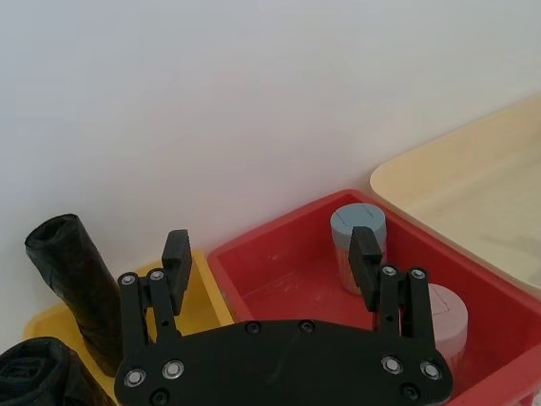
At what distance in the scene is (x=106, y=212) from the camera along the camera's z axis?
33.1cm

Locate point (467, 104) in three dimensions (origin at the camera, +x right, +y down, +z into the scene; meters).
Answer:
(0.244, -0.123, 0.470)

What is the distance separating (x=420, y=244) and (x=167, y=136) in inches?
9.49

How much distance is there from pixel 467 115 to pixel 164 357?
487 mm

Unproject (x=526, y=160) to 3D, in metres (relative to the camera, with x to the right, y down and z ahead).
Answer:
(0.350, -0.059, 0.520)

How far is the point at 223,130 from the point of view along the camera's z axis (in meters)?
0.354

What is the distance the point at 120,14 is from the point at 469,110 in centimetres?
41.4

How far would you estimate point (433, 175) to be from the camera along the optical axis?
47.3 centimetres

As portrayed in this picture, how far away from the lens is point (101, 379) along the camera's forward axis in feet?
1.124

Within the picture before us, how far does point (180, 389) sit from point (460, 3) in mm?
471

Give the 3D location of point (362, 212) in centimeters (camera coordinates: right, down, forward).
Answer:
(8.6, 0.9, 35.2)

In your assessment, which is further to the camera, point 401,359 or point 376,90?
point 376,90

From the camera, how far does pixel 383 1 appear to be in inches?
14.74

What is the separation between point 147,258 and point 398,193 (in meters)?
0.299

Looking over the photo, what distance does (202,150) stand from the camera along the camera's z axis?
352 mm

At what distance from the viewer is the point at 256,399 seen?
98 millimetres

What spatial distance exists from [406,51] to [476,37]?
10.1 cm

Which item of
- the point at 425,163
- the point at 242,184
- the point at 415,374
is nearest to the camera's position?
the point at 415,374

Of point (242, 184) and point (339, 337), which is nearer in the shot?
point (339, 337)

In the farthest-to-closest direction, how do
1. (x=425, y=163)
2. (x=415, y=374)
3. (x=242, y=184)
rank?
(x=425, y=163) > (x=242, y=184) > (x=415, y=374)

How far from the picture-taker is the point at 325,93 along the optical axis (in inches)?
15.20

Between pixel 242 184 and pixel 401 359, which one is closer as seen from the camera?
pixel 401 359

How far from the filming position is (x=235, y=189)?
1.250 feet
